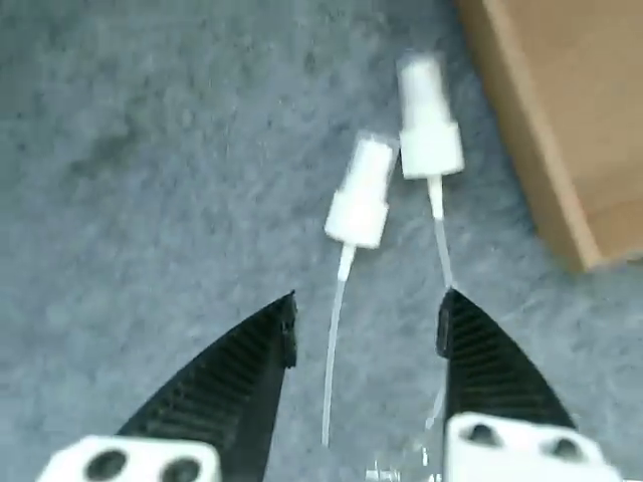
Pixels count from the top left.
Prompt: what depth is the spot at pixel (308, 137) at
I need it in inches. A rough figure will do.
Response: The depth is 7 inches.

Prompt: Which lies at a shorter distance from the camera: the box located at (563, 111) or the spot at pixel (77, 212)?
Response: The box located at (563, 111) sits closer.

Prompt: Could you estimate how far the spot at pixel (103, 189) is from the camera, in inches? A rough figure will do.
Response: That's 8 inches.

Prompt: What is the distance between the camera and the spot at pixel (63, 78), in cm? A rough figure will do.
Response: The spot at pixel (63, 78) sits about 19 centimeters away.

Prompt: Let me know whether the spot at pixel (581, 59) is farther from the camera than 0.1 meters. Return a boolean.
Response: true

